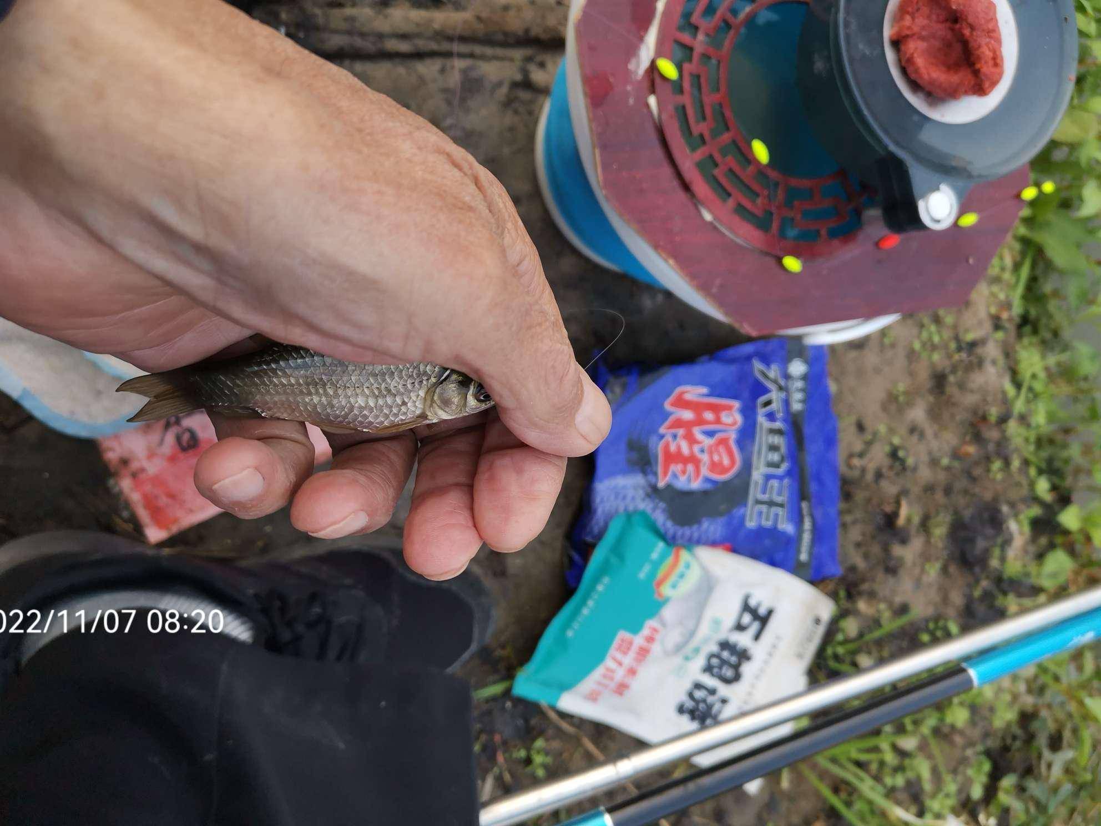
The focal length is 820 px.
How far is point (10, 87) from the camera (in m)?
0.238
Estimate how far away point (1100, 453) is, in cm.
63.7
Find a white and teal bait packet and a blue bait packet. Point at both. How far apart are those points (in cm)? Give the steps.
White and teal bait packet: pixel (676, 638), depth: about 53.6 cm
Blue bait packet: pixel (723, 455), depth: about 53.2 cm
Gap in the image plane: about 12.4 cm
Depth gap = 53.6 - 53.2 = 0.4 cm
Straight-line distance = sqrt(gap in the image plane^2 + depth gap^2) = sqrt(12.4^2 + 0.4^2) = 12.4 cm
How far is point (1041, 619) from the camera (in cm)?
50.4
